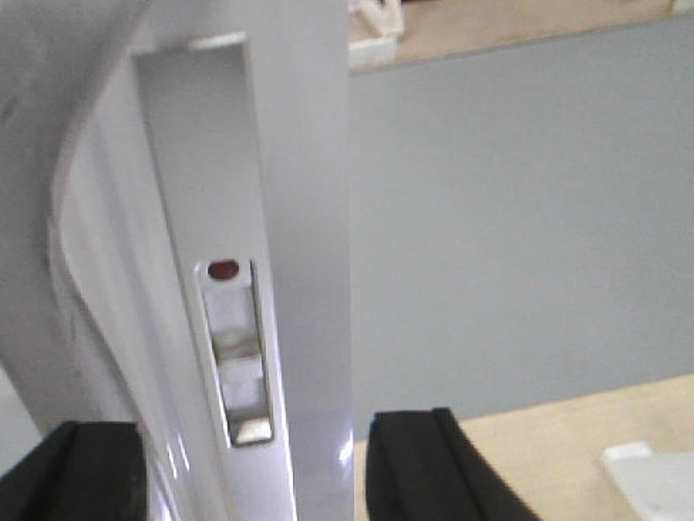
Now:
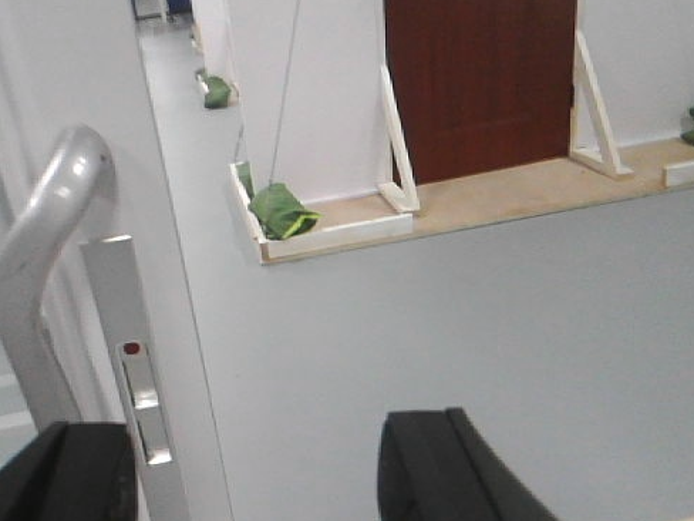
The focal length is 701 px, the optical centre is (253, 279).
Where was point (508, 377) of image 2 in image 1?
[492, 231]
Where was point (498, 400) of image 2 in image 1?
[480, 256]
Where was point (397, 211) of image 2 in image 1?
[378, 34]
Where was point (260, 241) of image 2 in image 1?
hidden
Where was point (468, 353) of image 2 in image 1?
[451, 203]
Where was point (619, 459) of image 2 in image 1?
[604, 320]
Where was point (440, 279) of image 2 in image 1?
[423, 118]
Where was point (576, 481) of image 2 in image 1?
[558, 345]
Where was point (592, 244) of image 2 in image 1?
[589, 78]
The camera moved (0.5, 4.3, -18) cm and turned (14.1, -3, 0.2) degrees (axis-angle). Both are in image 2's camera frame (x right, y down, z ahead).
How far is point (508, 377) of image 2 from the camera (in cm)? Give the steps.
In image 1: (492, 231)
Lens distortion: small
Corrected for the turn = (492, 231) rotated by (-14.1, 3, -0.2) degrees = (538, 405)
Disparity in x = 538 − 508 = 30 px
Pixels from centre = 538 − 253 = 285 px
Depth = (focal length × move right − pixels from centre × move ahead) / disparity = (701 × 0.5 − 285 × (-18)) / 30 = (350.5 − (-5130)) / 30 = 5480.5 / 30 = 182.7 cm
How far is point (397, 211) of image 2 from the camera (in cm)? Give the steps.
In image 1: (378, 34)
Lens distortion: small
Corrected for the turn = (378, 34) rotated by (-14.1, 3, -0.2) degrees = (408, 214)
Disparity in x = 408 − 397 = 11 px
Pixels from centre = 408 − 253 = 155 px
Depth = (focal length × move right − pixels from centre × move ahead) / disparity = (701 × 0.5 − 155 × (-18)) / 11 = (350.5 − (-2790)) / 11 = 3140.5 / 11 = 285.5 cm
